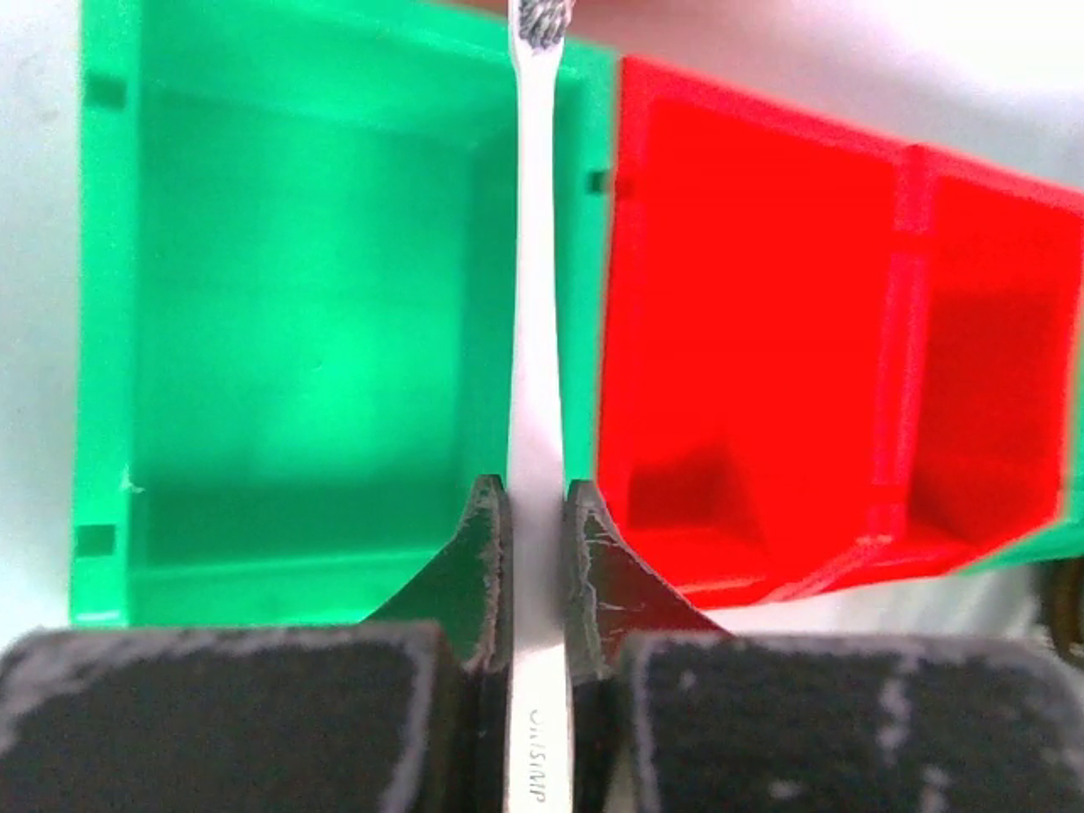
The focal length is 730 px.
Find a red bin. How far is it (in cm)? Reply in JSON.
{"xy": [747, 305], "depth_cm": 30.1}
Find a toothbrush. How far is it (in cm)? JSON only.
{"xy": [532, 270], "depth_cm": 14.0}
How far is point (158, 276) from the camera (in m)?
0.212
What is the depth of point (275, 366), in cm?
23.0
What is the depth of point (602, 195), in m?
0.192
